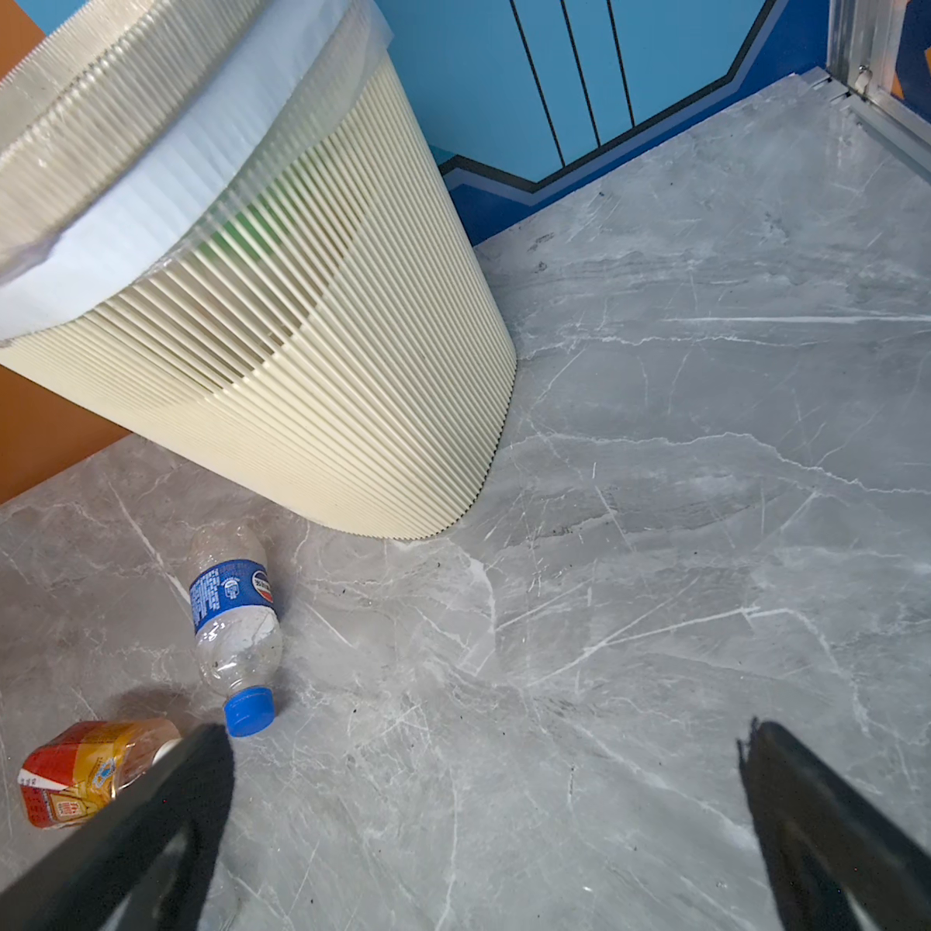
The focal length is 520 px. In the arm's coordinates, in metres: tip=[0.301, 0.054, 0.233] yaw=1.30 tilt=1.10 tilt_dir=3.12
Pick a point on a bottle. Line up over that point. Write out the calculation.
Bottle: at (237, 631)
Where the gripper would land: (670, 791)
Error right in the picture ≈ -0.274 m
Error up in the picture ≈ 0.095 m
Picture right, in the arm's axes = (cos(yaw), sin(yaw)) = (cos(1.30), sin(1.30)) = (0.267, 0.964)
Picture up, in the arm's axes = (-sin(yaw), cos(yaw)) = (-0.964, 0.267)
Move = error right · picture right + error up · picture up = -0.274 · (0.267, 0.964) + 0.095 · (-0.964, 0.267) = (-0.165, -0.239) m
Target = tip + move = (0.301, 0.054) + (-0.165, -0.239) = (0.136, -0.185) m
Length of the move = √((-0.165)² + (-0.239)²) = 0.290 m
Lined up already (within 0.02 m)? 0.290 ≥ 0.02, so no
